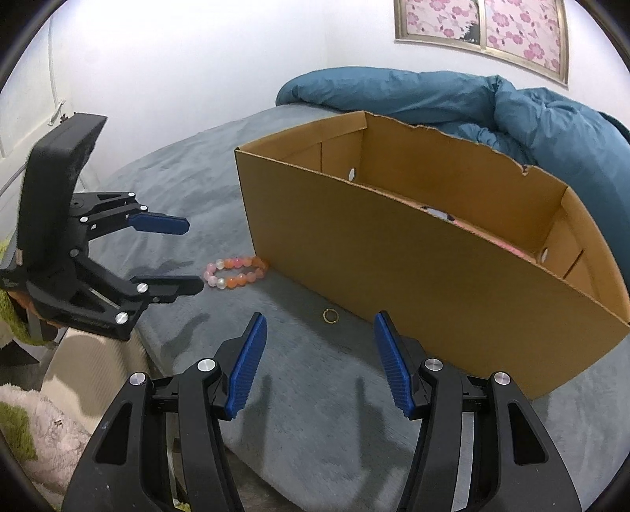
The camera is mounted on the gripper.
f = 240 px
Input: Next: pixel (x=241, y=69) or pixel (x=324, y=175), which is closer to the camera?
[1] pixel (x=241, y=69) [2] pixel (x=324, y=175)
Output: [2]
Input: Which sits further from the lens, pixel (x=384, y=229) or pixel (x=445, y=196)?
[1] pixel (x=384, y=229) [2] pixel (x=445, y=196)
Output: [2]
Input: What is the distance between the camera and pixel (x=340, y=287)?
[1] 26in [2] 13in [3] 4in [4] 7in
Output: [4]
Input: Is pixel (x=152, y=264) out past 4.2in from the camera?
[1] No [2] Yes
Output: [2]
